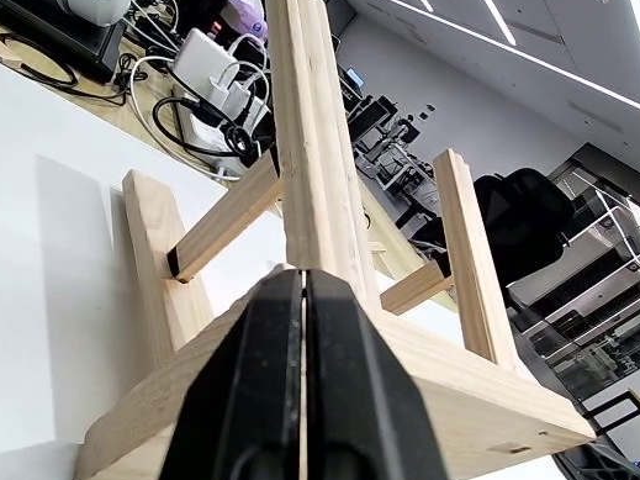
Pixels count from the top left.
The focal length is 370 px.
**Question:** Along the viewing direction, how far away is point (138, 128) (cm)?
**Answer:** It's about 44.9cm away.

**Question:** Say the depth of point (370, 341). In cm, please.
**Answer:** Depth: 6.7cm.

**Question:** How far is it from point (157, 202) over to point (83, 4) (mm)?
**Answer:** Roughly 306mm in a straight line.

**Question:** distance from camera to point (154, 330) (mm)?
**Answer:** I'd estimate 221mm.

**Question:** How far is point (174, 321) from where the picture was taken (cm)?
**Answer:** Depth: 22.0cm.

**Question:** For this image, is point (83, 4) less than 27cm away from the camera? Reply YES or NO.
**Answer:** NO

